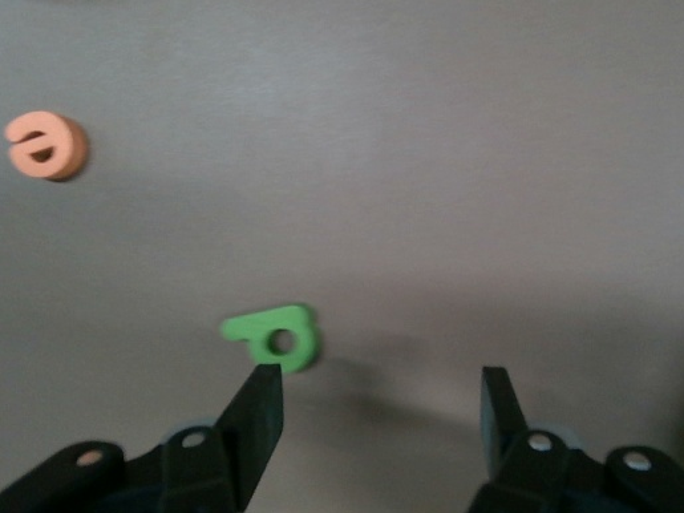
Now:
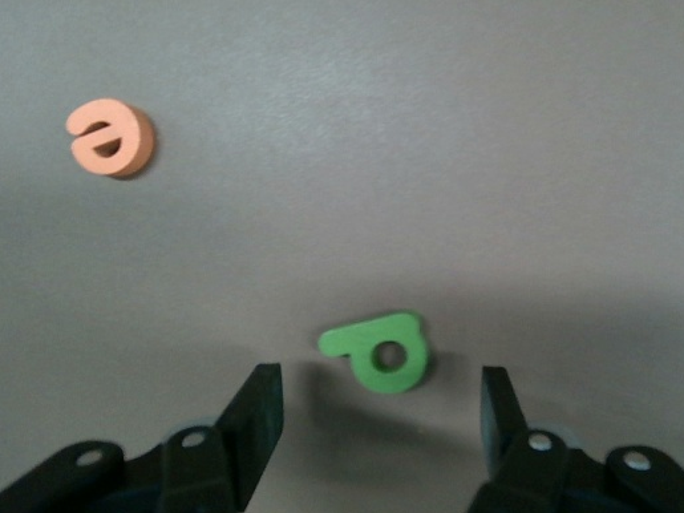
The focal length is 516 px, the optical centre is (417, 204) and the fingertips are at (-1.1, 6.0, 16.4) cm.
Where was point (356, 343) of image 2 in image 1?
[252, 330]
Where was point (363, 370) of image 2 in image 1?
[258, 353]
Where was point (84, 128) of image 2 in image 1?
[21, 136]
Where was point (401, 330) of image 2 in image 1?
[292, 319]
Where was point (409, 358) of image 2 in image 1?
[299, 344]
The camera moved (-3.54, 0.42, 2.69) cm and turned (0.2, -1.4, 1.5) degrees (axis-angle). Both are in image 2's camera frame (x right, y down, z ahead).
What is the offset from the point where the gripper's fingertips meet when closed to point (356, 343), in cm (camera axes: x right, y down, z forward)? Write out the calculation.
In image 1: (252, 330)
Lens distortion: small
Without the rotation = (252, 330) rotated by (-0.2, 1.4, -1.5) degrees = (269, 335)
Disparity in x = 269 - 356 = -87 px
Pixels from centre = 269 - 417 = -148 px
Depth = (focal length · move right - pixels from centre · move ahead) / disparity = (516 · (-3.54) - (-148) · 2.69) / (-87) = (-1826.64 - (-398.12)) / (-87) = -1428.52 / (-87) = 16.4 cm
Right of the camera = (x - centre x) · depth / focal length = (356 - 417) · 16.4 / 516 = -1.9 cm
Down from the camera = (y - centre y) · depth / focal length = (343 - 204) · 16.4 / 516 = 4.4 cm
From the fingertips = (right, down, depth) - fingertips = (-1.9, 4.4, 16.4) - (-1.1, 6.0, 16.4) = (-0.8, -1.6, 0.0) cm
Between the fingers? maybe
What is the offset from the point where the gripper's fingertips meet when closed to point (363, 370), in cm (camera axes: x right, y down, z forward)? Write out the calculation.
In image 1: (258, 353)
Lens distortion: small
Without the rotation = (258, 353) rotated by (-0.2, 1.4, -1.5) degrees = (275, 358)
Disparity in x = 275 - 363 = -88 px
Pixels from centre = 275 - 417 = -142 px
Depth = (focal length · move right - pixels from centre · move ahead) / disparity = (516 · (-3.54) - (-142) · 2.69) / (-88) = (-1826.64 - (-381.98)) / (-88) = -1444.66 / (-88) = 16.4 cm
Right of the camera = (x - centre x) · depth / focal length = (363 - 417) · 16.4 / 516 = -1.7 cm
Down from the camera = (y - centre y) · depth / focal length = (370 - 204) · 16.4 / 516 = 5.3 cm
From the fingertips = (right, down, depth) - fingertips = (-1.7, 5.3, 16.4) - (-1.1, 6.0, 16.4) = (-0.6, -0.7, 0.0) cm
Between the fingers? yes
